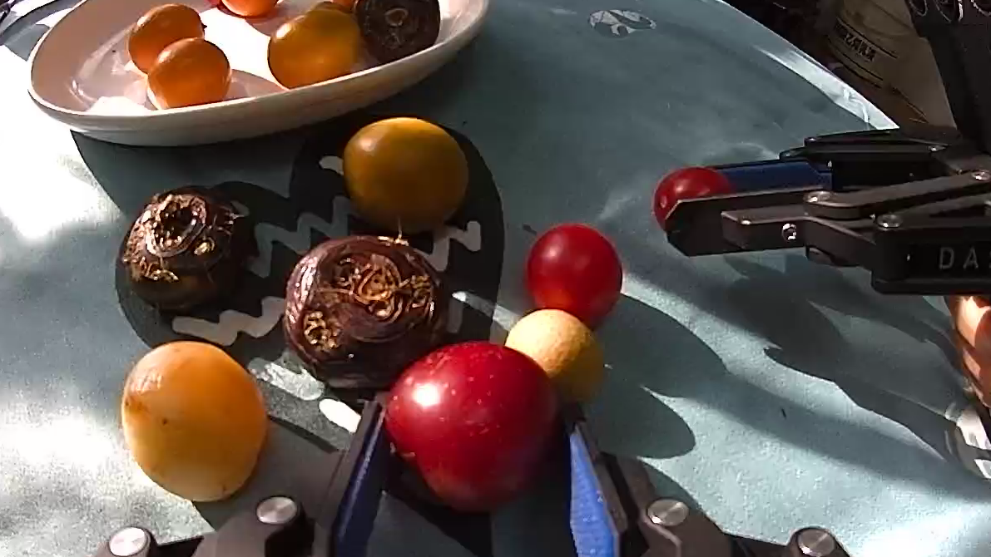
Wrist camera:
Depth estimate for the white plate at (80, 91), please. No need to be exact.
about 19 centimeters
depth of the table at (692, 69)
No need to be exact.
about 28 centimeters
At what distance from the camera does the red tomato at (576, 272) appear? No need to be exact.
about 15 centimeters
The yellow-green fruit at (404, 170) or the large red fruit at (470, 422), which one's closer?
the large red fruit
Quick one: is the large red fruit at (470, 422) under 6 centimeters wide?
yes
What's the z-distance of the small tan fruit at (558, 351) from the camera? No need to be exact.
about 13 centimeters
